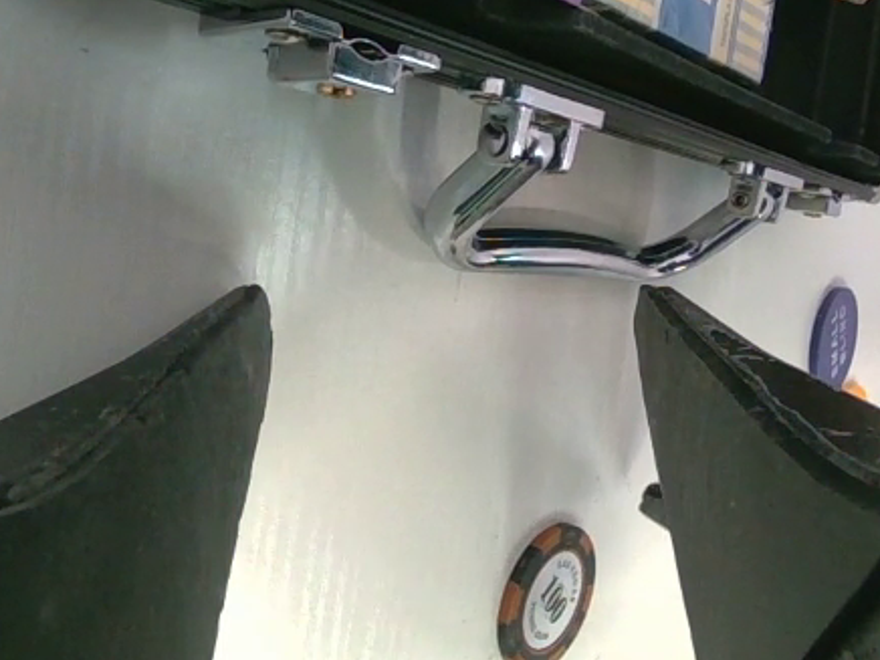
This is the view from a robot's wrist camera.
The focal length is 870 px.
1. Tell me the sideways distance I'd have to cover to line up with the metal handle @ 527,138. (Unit: cm) Just the number. Use signs: + is right.
1.4
2. Tell me how much farther the gripper must advance to line up with the metal handle @ 527,138. (Unit: cm) Just the number.
2.7
